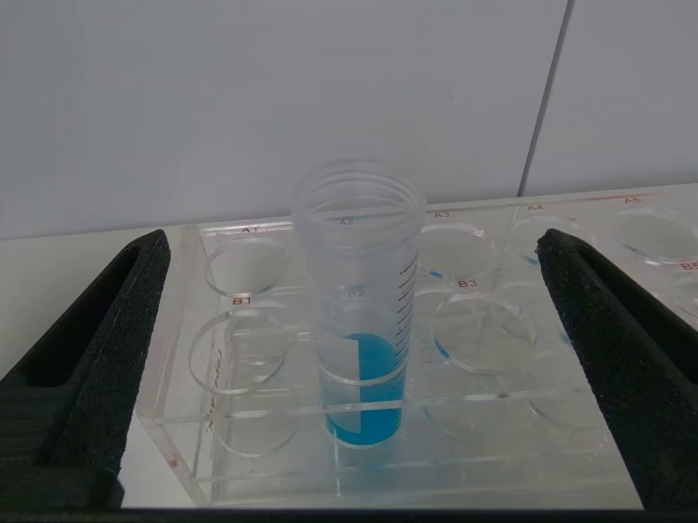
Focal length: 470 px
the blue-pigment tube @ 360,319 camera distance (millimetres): 120
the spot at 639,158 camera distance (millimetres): 308
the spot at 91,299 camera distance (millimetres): 87
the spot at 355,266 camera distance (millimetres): 107
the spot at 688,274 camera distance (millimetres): 168
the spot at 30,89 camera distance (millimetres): 235
